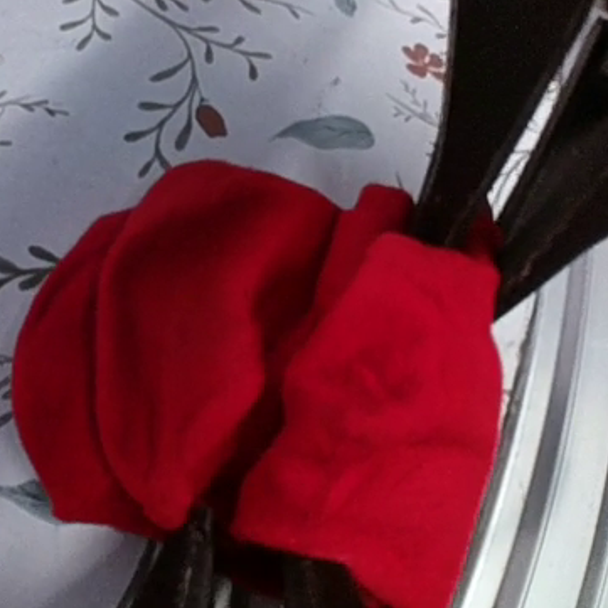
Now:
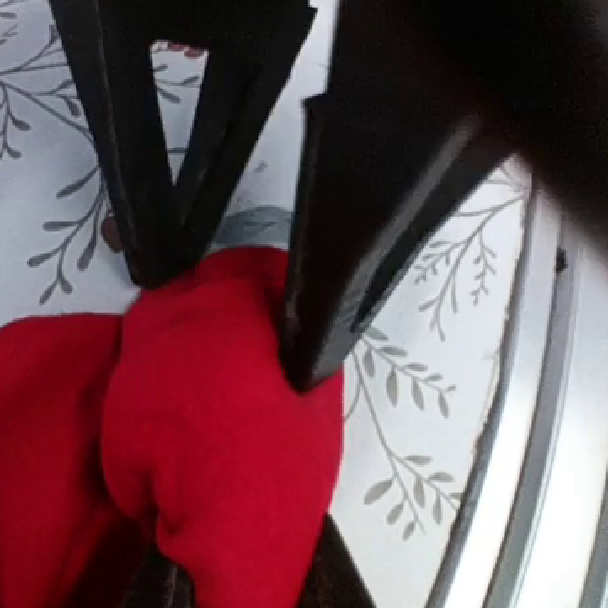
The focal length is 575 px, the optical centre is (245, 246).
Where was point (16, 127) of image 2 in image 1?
[104, 11]
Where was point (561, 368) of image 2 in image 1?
[582, 295]
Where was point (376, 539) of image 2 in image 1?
hidden
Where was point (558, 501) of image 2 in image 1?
[582, 409]
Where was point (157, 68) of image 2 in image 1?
out of view
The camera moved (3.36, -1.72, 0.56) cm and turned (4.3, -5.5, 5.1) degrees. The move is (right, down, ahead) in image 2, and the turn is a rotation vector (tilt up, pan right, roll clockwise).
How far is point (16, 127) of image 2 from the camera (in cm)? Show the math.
In image 1: (104, 11)
Lens distortion: too large to triangulate
Depth ≈ 14.7 cm
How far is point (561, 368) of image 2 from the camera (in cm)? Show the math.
In image 1: (582, 295)
Lens distortion: too large to triangulate
Depth ≈ 14.1 cm
